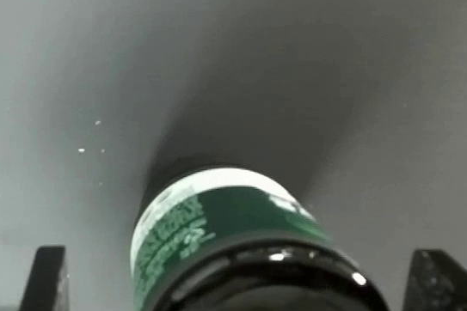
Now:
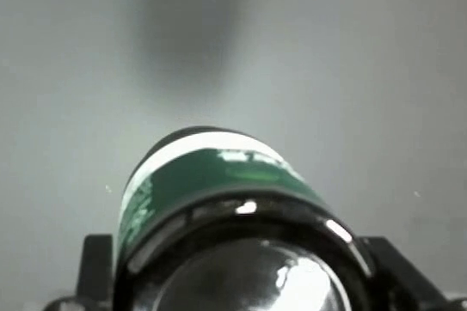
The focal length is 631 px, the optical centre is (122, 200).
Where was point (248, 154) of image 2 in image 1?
moved
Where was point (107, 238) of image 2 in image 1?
on the gripper
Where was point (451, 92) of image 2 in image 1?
out of view
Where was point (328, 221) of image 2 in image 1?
moved
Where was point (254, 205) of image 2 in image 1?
moved
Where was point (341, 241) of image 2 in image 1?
moved
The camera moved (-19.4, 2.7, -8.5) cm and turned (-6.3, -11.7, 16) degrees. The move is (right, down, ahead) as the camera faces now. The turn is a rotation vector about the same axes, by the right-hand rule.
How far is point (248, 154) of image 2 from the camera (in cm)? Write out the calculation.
Same point in image 1: it moved, so can't triangulate
Depth ≈ 17.9 cm
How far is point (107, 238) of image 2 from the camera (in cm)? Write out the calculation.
Same point in image 1: it moves with the camera, so can't triangulate
Depth ≈ 15.6 cm
